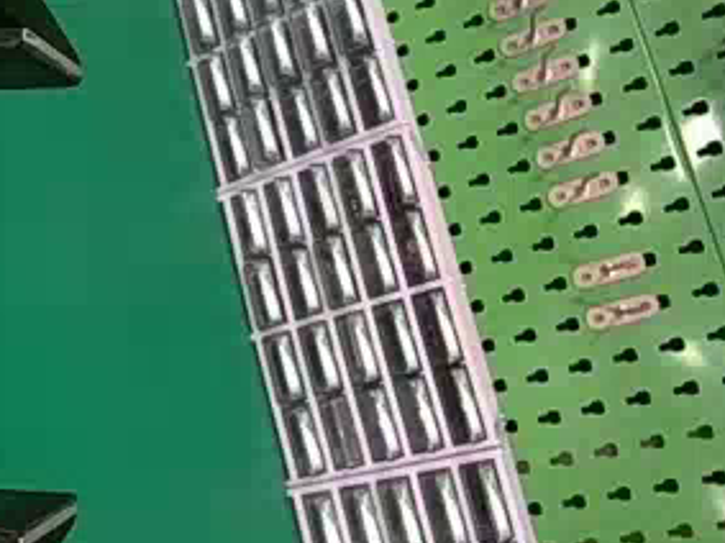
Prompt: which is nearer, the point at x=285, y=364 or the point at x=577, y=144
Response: point at x=285, y=364

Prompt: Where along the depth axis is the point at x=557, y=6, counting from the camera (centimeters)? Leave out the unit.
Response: 68.7

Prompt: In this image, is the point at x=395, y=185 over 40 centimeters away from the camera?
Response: yes

